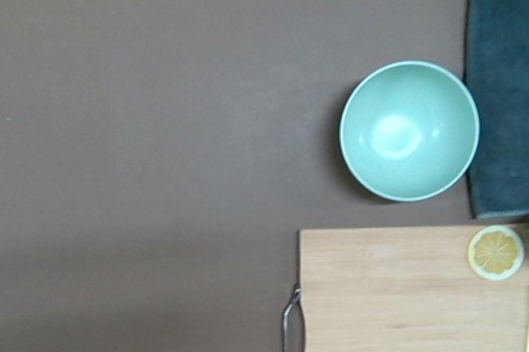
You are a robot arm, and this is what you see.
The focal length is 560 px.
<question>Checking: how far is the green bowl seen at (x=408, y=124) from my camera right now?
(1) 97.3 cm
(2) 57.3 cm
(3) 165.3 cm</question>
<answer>(2)</answer>
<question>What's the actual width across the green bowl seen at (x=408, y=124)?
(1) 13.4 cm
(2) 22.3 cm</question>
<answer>(1)</answer>
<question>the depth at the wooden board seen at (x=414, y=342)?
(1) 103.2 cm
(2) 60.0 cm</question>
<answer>(2)</answer>
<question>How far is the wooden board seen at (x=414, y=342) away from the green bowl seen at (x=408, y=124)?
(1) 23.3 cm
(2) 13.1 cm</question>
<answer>(1)</answer>
